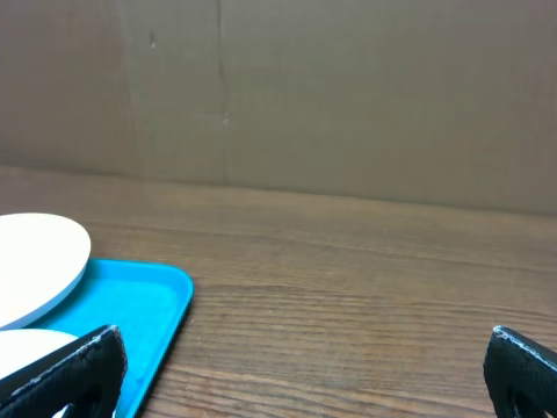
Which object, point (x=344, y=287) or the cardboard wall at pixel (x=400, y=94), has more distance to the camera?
the cardboard wall at pixel (x=400, y=94)
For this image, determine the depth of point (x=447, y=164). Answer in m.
0.572 meters
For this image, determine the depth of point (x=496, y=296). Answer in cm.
39.6 centimeters
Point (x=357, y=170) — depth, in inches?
23.7 inches
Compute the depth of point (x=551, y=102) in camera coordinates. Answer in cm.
50.5 centimeters
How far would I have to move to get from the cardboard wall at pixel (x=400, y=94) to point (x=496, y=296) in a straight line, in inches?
12.0 inches
